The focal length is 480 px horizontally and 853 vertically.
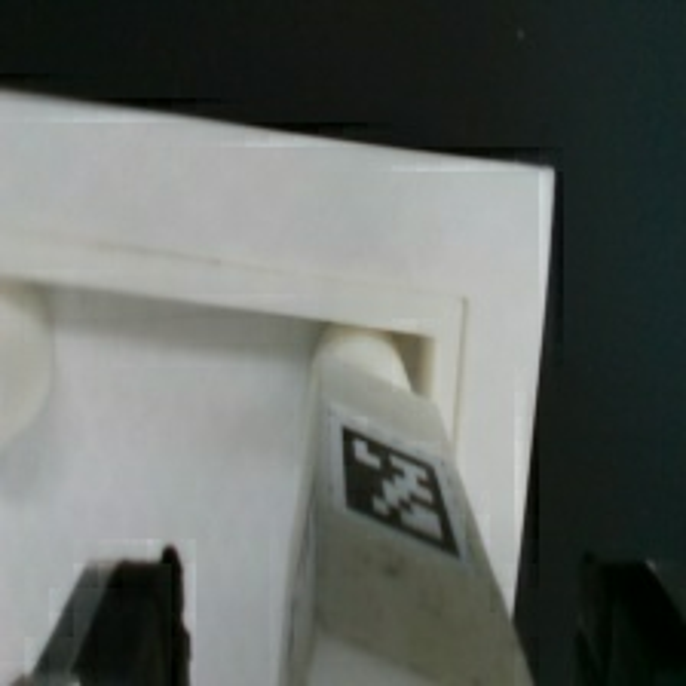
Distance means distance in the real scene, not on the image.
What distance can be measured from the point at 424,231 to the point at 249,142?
47 millimetres

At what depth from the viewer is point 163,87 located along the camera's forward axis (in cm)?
14.8

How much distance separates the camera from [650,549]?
0.172 m

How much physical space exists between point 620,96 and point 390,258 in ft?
0.272

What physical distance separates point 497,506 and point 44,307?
0.144 metres

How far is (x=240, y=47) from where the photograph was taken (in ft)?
0.484

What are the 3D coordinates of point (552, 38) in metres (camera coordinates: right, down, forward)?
(0.063, -0.052, 0.149)

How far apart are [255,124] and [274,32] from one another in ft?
0.054

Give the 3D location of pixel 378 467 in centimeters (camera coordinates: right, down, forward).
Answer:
(0.6, 1.4, 9.2)

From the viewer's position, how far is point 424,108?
151 millimetres

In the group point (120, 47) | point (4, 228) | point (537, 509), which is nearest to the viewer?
point (4, 228)

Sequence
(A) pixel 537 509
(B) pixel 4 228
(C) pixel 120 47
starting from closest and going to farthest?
(B) pixel 4 228
(C) pixel 120 47
(A) pixel 537 509

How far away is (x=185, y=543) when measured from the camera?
6.53 inches

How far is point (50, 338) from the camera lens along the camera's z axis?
6.11 inches

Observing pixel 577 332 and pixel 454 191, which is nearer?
pixel 454 191

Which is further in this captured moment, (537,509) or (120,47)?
(537,509)

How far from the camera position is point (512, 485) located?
137 mm

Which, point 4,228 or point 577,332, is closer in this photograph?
point 4,228

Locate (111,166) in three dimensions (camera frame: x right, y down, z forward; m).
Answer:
(-0.060, -0.024, 0.124)

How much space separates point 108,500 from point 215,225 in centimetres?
7.6

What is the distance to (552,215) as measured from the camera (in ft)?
0.508

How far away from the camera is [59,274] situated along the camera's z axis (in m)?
0.126

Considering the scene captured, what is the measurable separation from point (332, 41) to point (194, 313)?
0.213 ft
